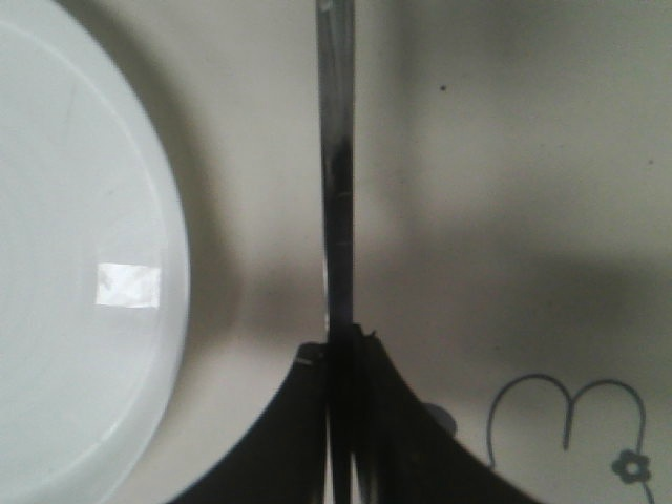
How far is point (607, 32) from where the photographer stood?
0.150 m

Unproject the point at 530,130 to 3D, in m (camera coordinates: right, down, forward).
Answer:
(0.058, -0.032, 0.153)

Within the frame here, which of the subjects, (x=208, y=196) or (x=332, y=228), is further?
(x=208, y=196)

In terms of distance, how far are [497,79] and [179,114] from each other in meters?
0.095

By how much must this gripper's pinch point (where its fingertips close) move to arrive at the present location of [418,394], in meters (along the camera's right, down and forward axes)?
(0.024, 0.017, 0.047)

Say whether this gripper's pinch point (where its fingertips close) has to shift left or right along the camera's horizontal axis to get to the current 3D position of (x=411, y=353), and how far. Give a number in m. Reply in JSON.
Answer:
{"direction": "right", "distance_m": 0.021}

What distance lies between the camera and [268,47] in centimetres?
15.3

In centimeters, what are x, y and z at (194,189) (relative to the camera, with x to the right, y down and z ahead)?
(-4.2, -1.5, 15.8)

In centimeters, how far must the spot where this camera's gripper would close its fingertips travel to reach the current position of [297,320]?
4.7

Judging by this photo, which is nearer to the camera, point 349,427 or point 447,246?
point 349,427

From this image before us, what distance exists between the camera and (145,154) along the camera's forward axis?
0.145 metres

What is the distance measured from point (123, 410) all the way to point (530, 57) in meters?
0.162

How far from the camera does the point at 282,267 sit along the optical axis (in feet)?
0.524

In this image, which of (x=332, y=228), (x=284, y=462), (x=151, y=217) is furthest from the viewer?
(x=151, y=217)

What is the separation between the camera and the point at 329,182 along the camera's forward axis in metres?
0.093

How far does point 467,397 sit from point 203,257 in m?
0.093

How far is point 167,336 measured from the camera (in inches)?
6.20

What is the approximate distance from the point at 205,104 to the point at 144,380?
0.283ft

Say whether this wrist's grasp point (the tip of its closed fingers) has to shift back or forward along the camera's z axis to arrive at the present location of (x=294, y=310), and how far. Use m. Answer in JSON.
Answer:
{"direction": "forward", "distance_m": 0.044}

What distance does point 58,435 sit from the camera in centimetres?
16.5

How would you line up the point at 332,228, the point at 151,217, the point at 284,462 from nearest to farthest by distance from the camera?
the point at 284,462 < the point at 332,228 < the point at 151,217

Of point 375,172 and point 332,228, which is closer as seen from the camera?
point 332,228

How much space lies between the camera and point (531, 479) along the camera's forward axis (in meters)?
0.164

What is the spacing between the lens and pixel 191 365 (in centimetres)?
16.4

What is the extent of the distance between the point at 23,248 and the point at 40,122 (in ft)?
0.127

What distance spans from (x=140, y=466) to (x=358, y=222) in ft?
0.346

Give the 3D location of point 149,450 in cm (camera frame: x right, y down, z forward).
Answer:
(-5.9, 6.8, 16.7)
